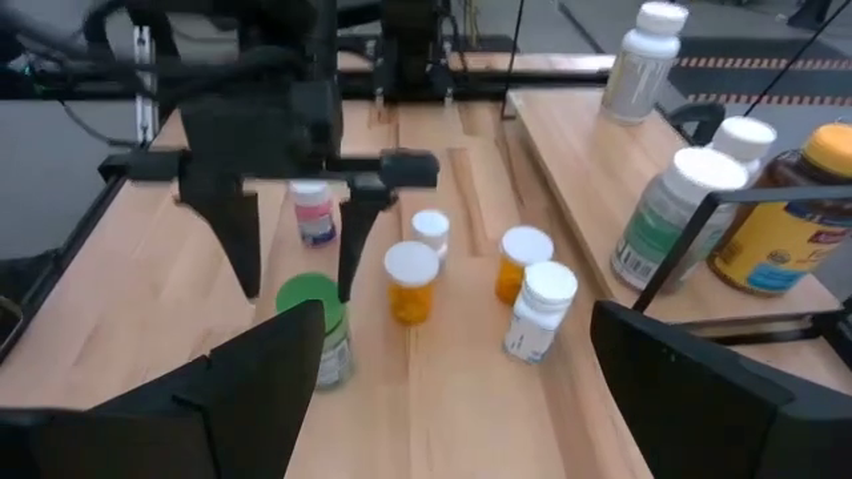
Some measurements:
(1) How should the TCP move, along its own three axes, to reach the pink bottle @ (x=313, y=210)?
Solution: Left by 4.6 inches; down by 2.5 inches; forward by 12.2 inches
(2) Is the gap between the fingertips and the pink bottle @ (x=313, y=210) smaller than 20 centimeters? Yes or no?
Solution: No
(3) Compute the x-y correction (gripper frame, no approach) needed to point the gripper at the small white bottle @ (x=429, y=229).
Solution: Left by 0.2 inches; down by 2.7 inches
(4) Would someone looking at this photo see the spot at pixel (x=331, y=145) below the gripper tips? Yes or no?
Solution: No
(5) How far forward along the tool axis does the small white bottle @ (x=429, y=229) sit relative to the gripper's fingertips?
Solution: 10.6 inches
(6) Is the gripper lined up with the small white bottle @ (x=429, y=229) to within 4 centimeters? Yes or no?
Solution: No
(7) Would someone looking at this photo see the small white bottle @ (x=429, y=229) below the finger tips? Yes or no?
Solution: No
